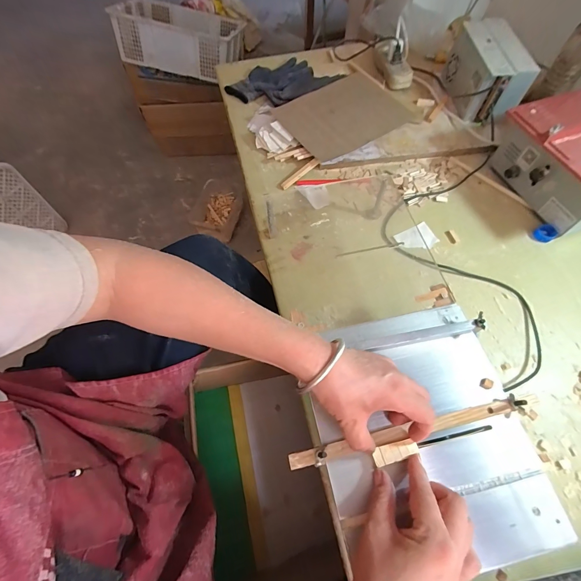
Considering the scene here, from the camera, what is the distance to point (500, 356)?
0.49 meters

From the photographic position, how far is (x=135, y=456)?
0.41 metres

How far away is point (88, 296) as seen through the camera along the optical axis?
271 millimetres

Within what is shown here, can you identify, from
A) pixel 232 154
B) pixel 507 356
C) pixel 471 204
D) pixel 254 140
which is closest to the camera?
pixel 507 356

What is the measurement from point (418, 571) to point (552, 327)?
448 millimetres

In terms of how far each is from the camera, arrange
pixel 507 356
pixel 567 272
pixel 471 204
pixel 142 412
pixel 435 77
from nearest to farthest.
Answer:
pixel 142 412 < pixel 507 356 < pixel 567 272 < pixel 471 204 < pixel 435 77

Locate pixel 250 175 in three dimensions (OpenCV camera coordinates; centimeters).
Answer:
(-8.5, -24.4, 67.1)

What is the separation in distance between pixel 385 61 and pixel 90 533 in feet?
3.49

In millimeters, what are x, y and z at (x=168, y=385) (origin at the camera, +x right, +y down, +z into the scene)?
(-172, 134, 443)

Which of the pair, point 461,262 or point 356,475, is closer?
point 356,475

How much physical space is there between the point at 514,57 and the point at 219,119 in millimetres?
1217

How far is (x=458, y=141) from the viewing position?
697 mm

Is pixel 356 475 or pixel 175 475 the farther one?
pixel 175 475

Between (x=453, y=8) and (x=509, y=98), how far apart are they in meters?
0.50

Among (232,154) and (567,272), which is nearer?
(567,272)

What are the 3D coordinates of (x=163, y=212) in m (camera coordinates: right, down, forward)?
(-0.628, -0.384, 1.557)

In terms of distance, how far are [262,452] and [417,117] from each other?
825 millimetres

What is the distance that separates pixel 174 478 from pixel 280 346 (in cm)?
27.3

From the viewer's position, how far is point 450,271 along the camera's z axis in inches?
21.96

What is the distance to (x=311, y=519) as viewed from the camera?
2.220 ft

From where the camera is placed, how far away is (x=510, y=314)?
0.52 m

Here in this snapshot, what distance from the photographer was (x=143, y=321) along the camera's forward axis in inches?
12.46

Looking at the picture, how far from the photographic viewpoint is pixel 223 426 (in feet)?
2.23
